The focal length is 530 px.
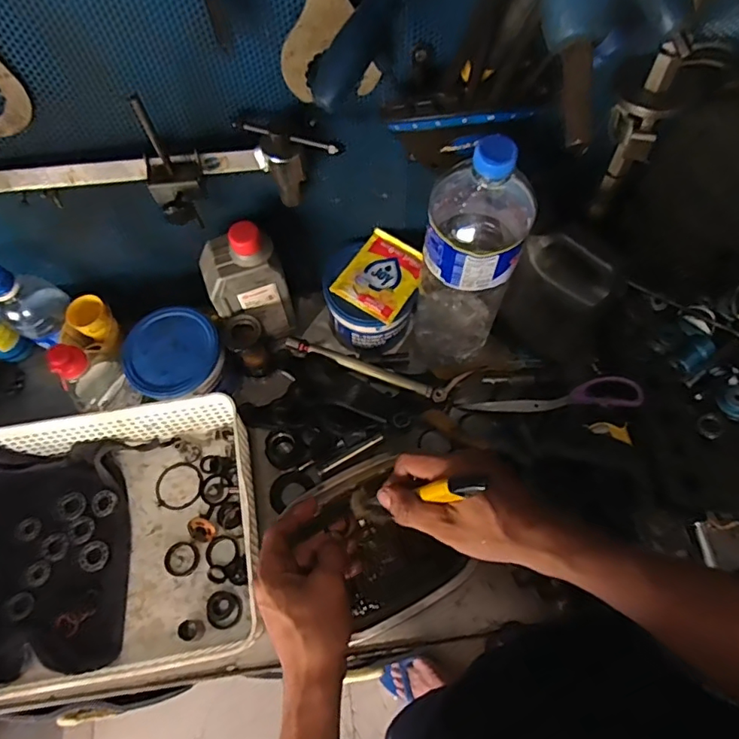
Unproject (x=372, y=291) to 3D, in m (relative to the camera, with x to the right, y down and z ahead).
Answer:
(0.004, -0.085, 0.578)

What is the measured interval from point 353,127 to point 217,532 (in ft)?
1.398

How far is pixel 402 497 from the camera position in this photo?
1.372ft

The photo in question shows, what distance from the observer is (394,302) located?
0.578m

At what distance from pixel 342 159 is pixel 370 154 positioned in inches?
1.08

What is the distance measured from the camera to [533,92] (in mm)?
420

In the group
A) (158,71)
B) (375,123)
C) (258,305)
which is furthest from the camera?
(258,305)

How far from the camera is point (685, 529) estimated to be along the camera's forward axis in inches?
21.78

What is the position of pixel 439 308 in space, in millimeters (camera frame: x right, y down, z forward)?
(85, -74, 642)

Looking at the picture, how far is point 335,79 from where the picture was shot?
330 mm

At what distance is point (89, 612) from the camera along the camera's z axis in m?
0.534

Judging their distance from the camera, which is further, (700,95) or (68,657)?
(68,657)

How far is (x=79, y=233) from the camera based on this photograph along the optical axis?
548 mm

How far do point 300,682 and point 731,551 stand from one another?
0.464m

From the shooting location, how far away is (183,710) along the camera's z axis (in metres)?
1.228

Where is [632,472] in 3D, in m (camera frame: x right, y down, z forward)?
(0.255, 0.099, 0.512)

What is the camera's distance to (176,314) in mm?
573

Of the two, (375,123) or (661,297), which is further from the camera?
(661,297)

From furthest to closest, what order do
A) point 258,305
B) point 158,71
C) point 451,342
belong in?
point 451,342, point 258,305, point 158,71

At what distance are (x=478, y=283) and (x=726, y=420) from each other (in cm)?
30.9

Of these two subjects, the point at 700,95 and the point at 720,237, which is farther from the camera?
the point at 720,237

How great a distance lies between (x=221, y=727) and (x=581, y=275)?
50.11 inches

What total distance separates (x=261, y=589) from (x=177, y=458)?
0.770ft
